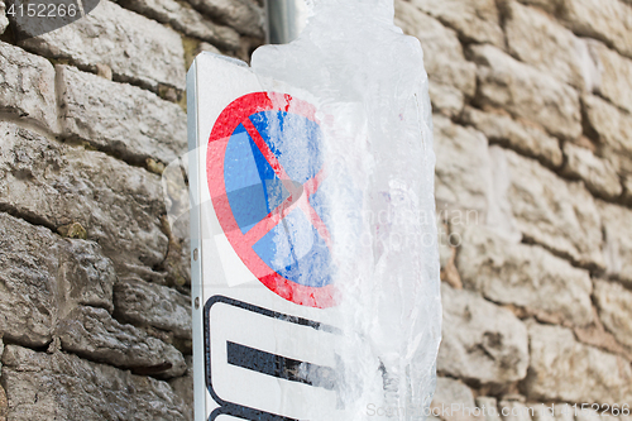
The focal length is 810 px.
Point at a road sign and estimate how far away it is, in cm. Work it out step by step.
Pixel: (258, 250)
Endpoints: (240, 63), (273, 417)
Size in the image = √((273 - 240)² + (417 - 63)²) = 356 px
Real size ≈ 78.0 cm
Distance = focal length · real size / size in the image = 810 · 78.0 / 356 = 177.5 cm
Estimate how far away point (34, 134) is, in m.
1.79
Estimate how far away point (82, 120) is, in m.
1.88
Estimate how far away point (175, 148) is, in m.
2.06
